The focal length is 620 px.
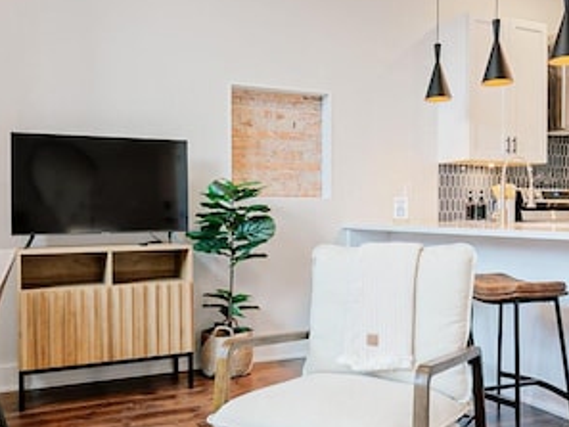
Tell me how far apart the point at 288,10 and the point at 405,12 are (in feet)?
3.58

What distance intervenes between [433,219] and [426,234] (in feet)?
4.51

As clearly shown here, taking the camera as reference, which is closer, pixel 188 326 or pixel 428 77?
pixel 188 326

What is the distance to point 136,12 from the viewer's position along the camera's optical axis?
168 inches

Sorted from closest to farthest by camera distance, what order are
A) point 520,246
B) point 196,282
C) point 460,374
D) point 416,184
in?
point 460,374 → point 520,246 → point 196,282 → point 416,184

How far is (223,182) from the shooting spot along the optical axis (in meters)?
4.08

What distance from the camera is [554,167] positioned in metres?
5.97

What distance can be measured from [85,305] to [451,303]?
233cm

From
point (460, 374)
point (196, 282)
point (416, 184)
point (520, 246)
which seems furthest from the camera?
point (416, 184)

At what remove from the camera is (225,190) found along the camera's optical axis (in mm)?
4083

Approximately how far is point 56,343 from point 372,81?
3.10 m

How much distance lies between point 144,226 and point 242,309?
90cm

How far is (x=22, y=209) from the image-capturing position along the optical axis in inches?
146

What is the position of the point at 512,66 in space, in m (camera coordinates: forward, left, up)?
(5.23, -1.93, 1.25)

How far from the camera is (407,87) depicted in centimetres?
521

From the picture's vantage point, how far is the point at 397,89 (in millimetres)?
5168

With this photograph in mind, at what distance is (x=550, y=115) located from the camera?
19.2 ft

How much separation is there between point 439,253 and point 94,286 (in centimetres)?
228

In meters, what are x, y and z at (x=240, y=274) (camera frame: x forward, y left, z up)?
(4.55, 0.32, -0.45)

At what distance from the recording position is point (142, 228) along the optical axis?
4021 mm

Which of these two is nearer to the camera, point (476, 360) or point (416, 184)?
point (476, 360)

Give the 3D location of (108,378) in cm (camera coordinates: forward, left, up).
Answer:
(410, 116, -109)

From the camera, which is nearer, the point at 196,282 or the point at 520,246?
the point at 520,246
